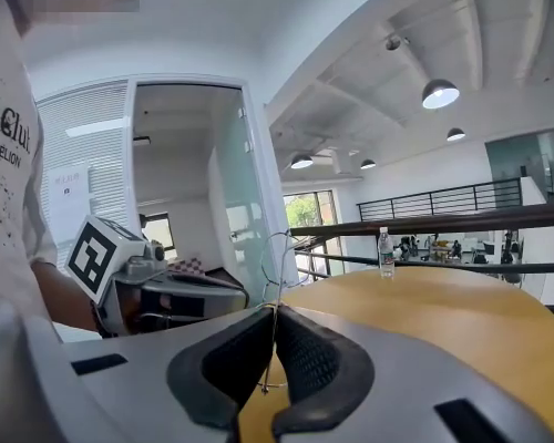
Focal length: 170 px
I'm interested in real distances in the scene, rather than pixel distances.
Straight-line distance, the point at 349,251 to the point at 338,161? No need to be exact.
=> 4.5 m
Guess how far the point at 357,302 is from the lens. No need to be exact.
=> 0.6 m
Report the depth value at the point at 349,251. No need to be exact.
=> 7.6 m
